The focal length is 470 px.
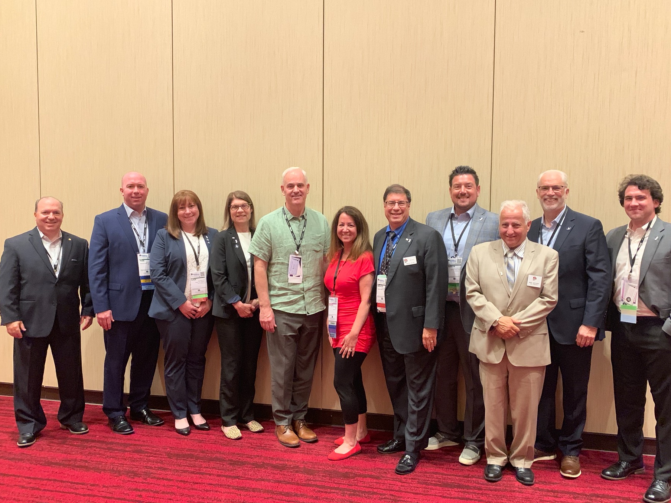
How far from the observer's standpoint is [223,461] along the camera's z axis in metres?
3.13

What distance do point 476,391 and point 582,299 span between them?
920 mm

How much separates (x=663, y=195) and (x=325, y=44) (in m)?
2.68

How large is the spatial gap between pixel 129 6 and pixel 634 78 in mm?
4108

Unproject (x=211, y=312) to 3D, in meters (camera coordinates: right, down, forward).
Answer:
(-0.98, 0.48, 3.71)

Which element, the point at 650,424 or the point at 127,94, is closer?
the point at 650,424

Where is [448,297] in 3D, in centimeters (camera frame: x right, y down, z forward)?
(77, 31, 317)

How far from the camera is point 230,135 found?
13.1 ft

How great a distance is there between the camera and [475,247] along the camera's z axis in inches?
114

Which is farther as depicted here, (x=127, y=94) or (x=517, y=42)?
(x=127, y=94)

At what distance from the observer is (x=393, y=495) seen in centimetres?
268

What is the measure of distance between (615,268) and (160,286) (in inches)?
123

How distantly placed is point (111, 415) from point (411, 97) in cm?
342

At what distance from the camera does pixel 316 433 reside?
11.9ft

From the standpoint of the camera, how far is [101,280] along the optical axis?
3.60 metres

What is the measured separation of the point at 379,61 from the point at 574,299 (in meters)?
2.27

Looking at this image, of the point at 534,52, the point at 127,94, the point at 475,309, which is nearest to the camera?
the point at 475,309

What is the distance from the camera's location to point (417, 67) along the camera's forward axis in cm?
360

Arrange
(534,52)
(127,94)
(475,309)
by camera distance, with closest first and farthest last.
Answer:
(475,309) → (534,52) → (127,94)

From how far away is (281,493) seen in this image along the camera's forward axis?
2.73 metres

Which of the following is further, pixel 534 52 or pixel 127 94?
pixel 127 94

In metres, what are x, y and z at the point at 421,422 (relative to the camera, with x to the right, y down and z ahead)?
(0.56, 1.11, 3.04)

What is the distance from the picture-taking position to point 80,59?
167 inches
